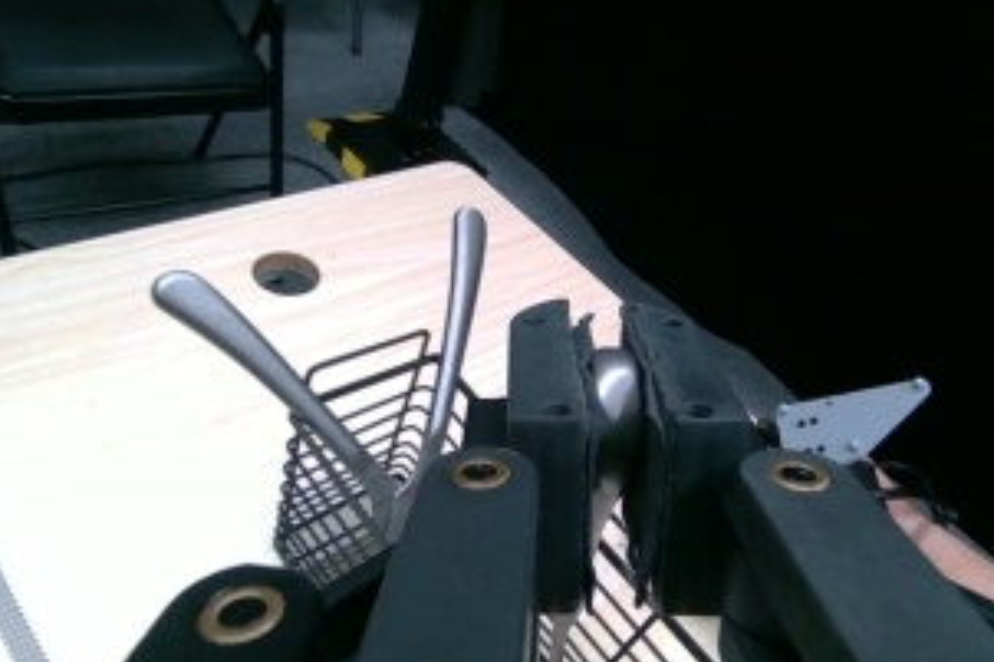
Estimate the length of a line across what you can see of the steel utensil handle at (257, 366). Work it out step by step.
True size ≈ 13.3 cm
Opposite edges: (164, 273), (390, 499)
Size in the image = √((390 − 164)² + (499 − 273)²) = 320 px
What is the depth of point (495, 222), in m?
0.668
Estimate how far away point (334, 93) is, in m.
1.974
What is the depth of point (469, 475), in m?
0.072
